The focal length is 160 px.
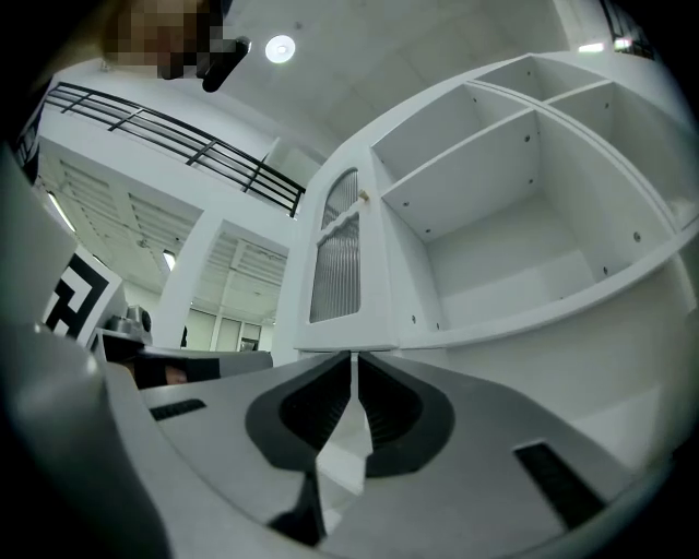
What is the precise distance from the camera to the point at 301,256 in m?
1.43

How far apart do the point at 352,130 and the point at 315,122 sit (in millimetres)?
815

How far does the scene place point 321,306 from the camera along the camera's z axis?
0.38 metres

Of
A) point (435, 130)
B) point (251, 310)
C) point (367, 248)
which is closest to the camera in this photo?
point (367, 248)

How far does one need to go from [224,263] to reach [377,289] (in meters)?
3.08

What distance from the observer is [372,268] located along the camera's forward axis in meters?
0.29

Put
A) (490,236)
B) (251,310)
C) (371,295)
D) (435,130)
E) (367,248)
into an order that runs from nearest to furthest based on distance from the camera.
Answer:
(371,295) < (367,248) < (490,236) < (435,130) < (251,310)

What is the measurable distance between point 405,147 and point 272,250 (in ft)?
5.94

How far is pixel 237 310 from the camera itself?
4.86 m

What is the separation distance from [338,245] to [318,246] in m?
0.11

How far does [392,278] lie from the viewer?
26.5 centimetres

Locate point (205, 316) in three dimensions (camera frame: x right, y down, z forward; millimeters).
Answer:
(-5567, 1613, 4988)

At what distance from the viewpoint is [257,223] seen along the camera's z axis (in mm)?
1663

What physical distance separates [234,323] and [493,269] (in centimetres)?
802.6

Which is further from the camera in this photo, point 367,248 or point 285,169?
point 285,169

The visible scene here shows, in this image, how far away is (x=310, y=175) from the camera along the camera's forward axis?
12.065ft

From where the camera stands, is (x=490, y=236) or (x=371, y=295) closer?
(x=371, y=295)

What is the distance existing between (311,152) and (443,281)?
4040mm

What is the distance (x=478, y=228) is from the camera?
0.39 meters

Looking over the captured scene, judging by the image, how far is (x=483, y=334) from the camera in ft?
0.50

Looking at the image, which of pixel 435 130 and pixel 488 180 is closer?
pixel 488 180

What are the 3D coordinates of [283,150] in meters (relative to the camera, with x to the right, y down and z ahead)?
(-1.540, -2.798, 3.051)

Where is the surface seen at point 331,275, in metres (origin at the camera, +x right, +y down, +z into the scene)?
(-0.049, 0.004, 0.396)
